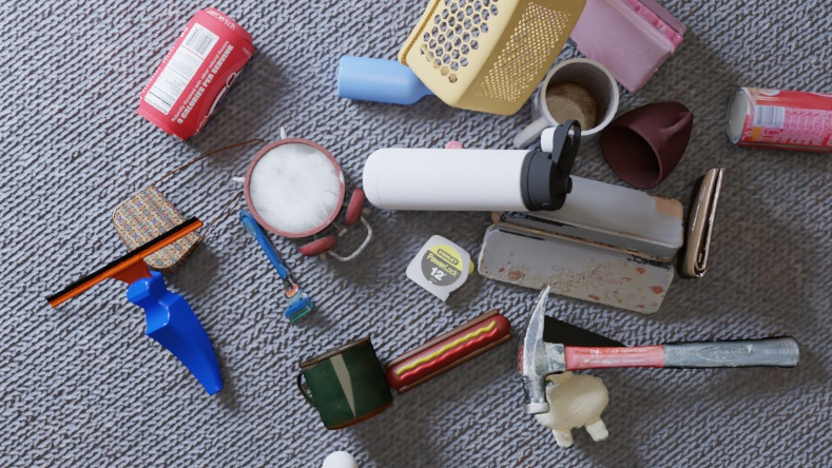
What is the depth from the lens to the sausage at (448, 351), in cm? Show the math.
Edges: (386, 381), (508, 321)
Real size parallel to the image plane: about 15.3 cm
Apparent size = sqrt((508 - 386)^2 + (381 - 321)^2) = 136 px
Focal length: about 970 px
Depth = focal length * real size / apparent size = 970 * 15.3 / 136 = 109.1 cm
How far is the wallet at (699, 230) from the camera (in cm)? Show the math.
Edges: (710, 168), (690, 278)
Real size parallel to the image plane: about 12.4 cm
Apparent size = sqrt((710 - 690)^2 + (278 - 168)^2) = 112 px
Depth = focal length * real size / apparent size = 970 * 12.4 / 112 = 107.4 cm
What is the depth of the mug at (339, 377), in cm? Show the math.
Edges: (305, 399), (383, 368)
Real size parallel to the image plane: about 9.4 cm
Apparent size = sqrt((383 - 305)^2 + (399 - 368)^2) = 84 px
Depth = focal length * real size / apparent size = 970 * 9.4 / 84 = 108.5 cm
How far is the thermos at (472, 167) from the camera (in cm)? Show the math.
Edges: (363, 192), (575, 160)
Real size parallel to the image plane: about 23.1 cm
Apparent size = sqrt((575 - 363)^2 + (192 - 160)^2) = 214 px
Depth = focal length * real size / apparent size = 970 * 23.1 / 214 = 104.7 cm
